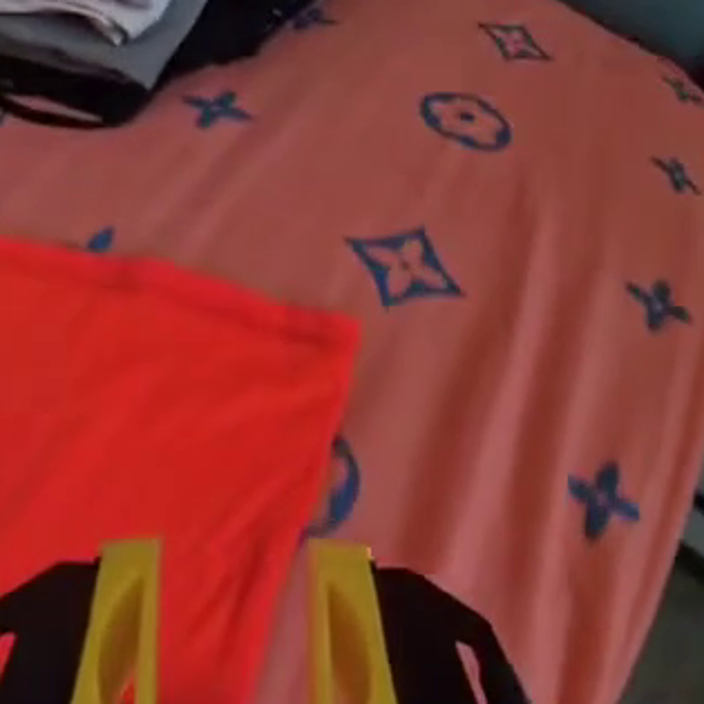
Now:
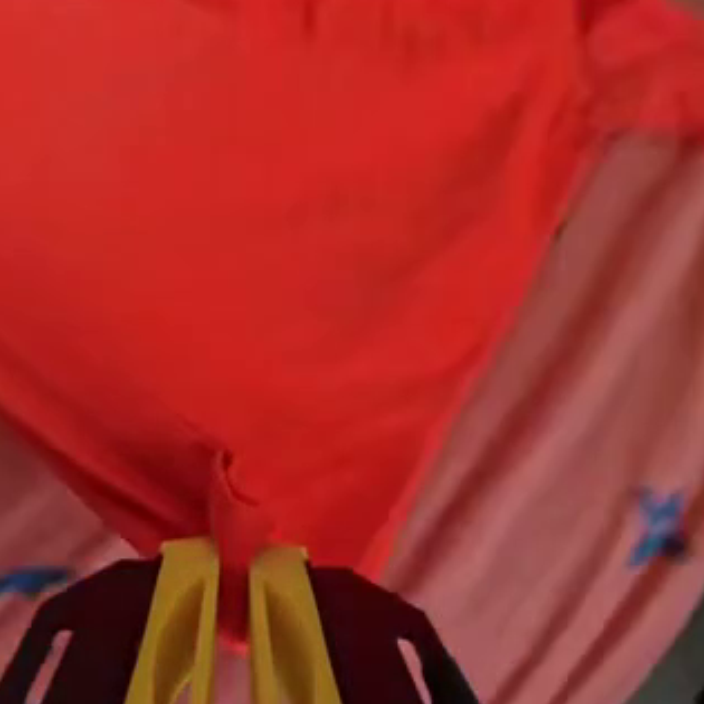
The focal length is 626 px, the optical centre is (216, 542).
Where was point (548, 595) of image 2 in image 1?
out of view
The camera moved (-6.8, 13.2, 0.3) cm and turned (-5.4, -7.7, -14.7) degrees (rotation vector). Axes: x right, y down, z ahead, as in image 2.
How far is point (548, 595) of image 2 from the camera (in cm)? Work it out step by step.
In image 1: out of view, so can't triangulate
Depth ≈ 23.5 cm
